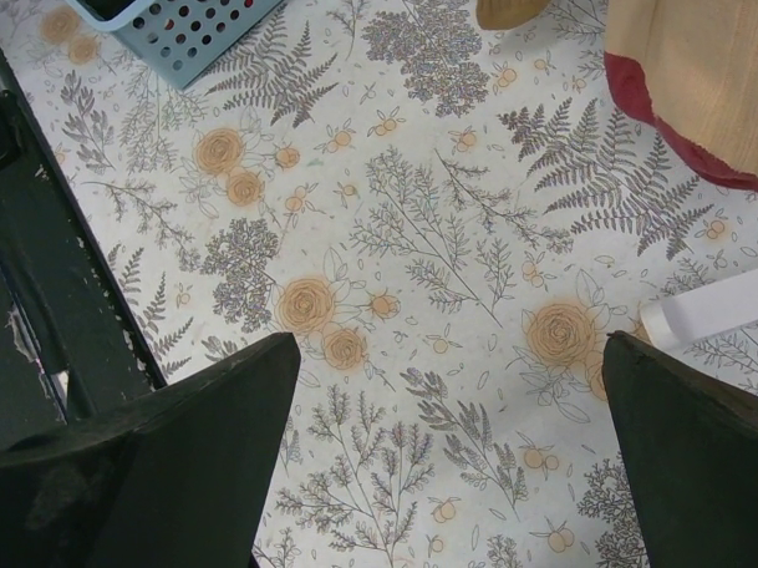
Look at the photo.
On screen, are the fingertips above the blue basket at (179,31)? no
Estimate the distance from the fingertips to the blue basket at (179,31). 0.368 m
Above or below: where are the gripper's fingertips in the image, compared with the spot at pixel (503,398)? above
